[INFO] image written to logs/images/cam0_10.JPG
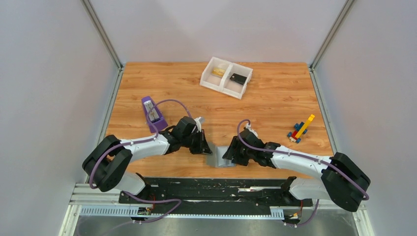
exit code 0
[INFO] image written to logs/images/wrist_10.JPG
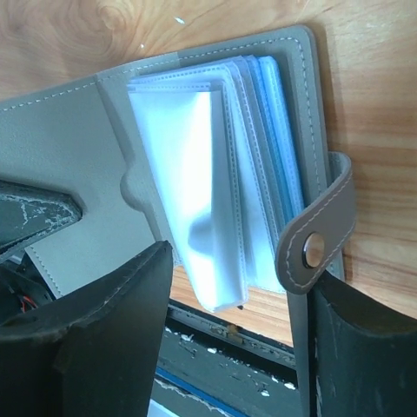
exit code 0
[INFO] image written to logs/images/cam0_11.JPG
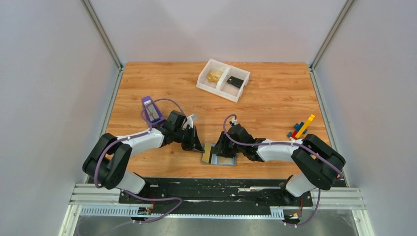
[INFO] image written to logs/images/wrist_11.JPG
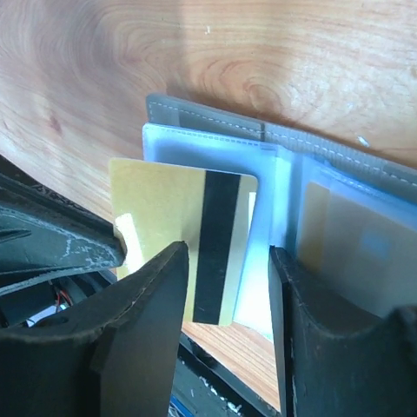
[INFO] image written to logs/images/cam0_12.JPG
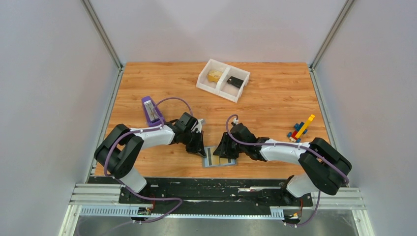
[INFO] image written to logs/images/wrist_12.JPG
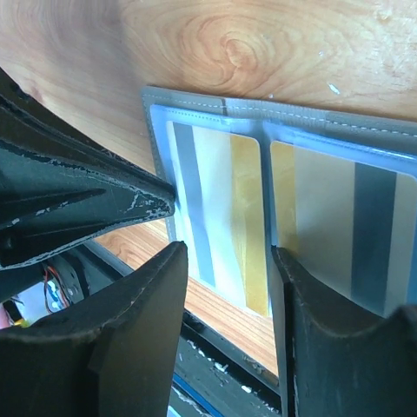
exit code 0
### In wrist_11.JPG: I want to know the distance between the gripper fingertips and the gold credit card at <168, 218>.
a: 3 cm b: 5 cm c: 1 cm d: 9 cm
a

